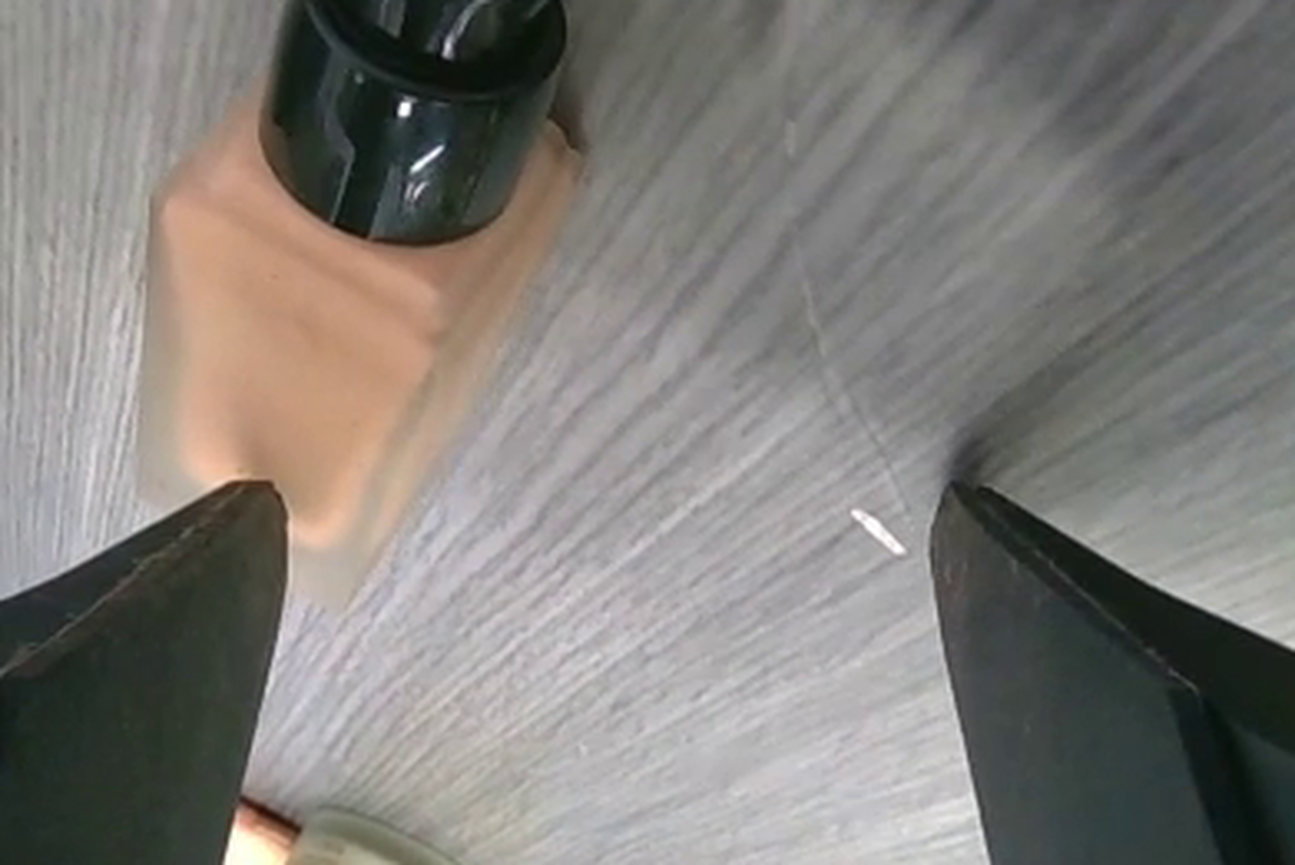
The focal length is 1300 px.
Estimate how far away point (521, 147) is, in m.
0.12
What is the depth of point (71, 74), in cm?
15.9
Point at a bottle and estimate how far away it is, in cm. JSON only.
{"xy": [352, 236], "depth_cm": 12.1}
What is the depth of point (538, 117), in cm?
11.5
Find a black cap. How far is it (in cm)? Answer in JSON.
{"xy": [418, 54], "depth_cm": 10.6}
